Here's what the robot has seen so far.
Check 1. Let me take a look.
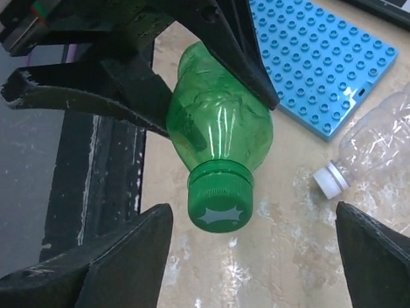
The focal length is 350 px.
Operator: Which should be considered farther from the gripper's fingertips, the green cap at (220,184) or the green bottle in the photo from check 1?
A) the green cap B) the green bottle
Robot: B
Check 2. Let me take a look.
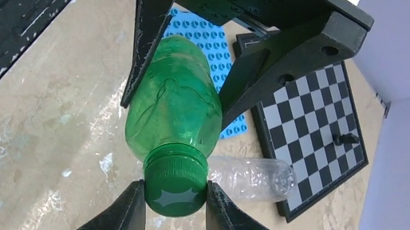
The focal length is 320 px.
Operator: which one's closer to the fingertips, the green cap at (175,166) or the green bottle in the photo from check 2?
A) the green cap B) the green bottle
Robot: A
